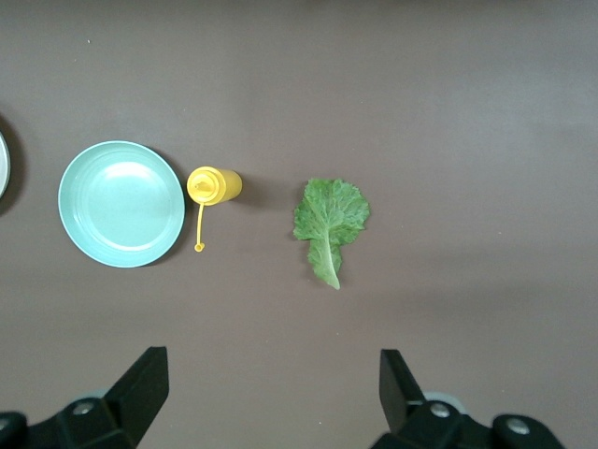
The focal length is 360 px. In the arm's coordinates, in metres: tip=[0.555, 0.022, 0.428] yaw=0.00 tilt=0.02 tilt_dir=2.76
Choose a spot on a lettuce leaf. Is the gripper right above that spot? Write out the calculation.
Lettuce leaf: pixel (333, 210)
Where the gripper would land: (296, 234)
Offset right in the image ≈ 0.058 m
Offset up in the image ≈ 0.039 m
Image right, in the arm's axes = (cos(yaw), sin(yaw)) = (cos(0.00), sin(0.00)) = (1.000, 0.000)
Image up, in the arm's axes = (-sin(yaw), cos(yaw)) = (0.000, 1.000)
Move = offset right · image right + offset up · image up = 0.058 · (1.000, 0.000) + 0.039 · (0.000, 1.000) = (0.058, 0.039) m
Target = tip + move = (0.555, 0.022) + (0.058, 0.039) = (0.613, 0.061) m
Length of the move = √(0.058² + 0.039²) = 0.070 m
Lined up (within 0.02 m)? 0.070 ≥ 0.02, so no
